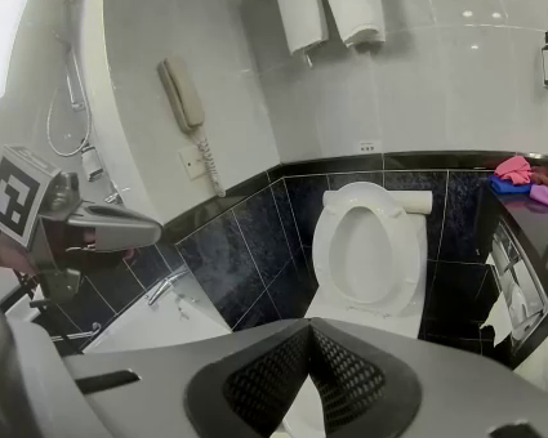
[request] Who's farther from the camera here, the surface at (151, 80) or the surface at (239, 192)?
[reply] The surface at (239, 192)
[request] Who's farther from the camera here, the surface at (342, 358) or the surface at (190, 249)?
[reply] The surface at (190, 249)
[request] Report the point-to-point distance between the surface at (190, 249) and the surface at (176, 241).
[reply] 5.2 cm
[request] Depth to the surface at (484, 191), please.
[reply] 42.6 cm
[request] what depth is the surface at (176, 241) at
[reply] 54.9 cm
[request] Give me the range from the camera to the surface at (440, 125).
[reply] 44.2 cm
